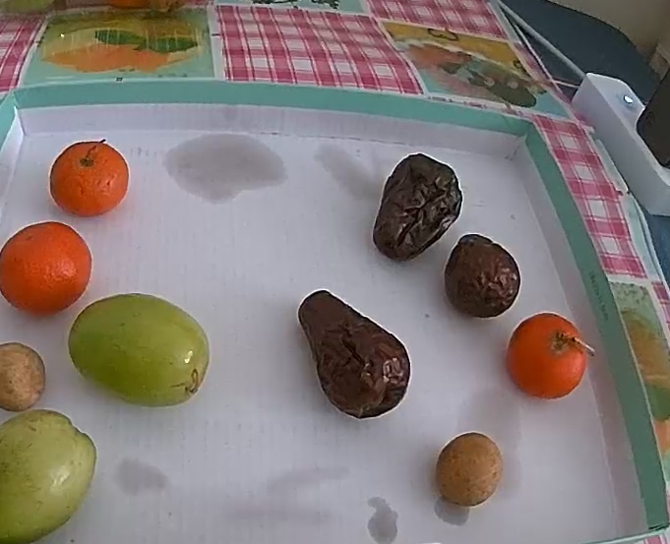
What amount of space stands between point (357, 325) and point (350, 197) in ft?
0.32

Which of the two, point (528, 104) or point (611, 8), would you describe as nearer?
point (528, 104)

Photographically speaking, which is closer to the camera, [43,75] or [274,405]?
[274,405]

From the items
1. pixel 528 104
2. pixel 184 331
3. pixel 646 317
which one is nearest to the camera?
pixel 184 331

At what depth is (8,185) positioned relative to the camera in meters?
0.27

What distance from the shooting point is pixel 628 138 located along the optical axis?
1.271 ft

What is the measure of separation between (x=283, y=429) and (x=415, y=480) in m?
0.06

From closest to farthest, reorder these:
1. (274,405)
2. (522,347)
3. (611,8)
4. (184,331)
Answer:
(184,331) → (274,405) → (522,347) → (611,8)

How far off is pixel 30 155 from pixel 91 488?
0.18 m

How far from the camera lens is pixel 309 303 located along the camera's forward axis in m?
0.24

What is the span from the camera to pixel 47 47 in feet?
1.12

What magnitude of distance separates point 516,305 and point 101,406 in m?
0.20

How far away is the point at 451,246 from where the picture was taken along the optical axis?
29.8 cm

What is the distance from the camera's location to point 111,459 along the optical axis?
19.8 centimetres

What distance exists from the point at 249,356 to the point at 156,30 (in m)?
0.25

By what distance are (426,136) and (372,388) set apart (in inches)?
7.05

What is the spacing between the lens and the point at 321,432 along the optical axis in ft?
0.73

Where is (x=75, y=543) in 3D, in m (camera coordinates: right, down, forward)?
(-0.086, 0.092, 0.177)

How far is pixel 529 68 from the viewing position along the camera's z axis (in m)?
0.46

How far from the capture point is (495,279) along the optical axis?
253mm

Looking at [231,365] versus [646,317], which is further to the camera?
[646,317]

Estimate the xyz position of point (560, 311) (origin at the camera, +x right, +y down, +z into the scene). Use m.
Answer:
(0.115, 0.015, 0.293)

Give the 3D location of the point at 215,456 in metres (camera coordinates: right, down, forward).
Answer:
(-0.042, 0.067, 0.208)
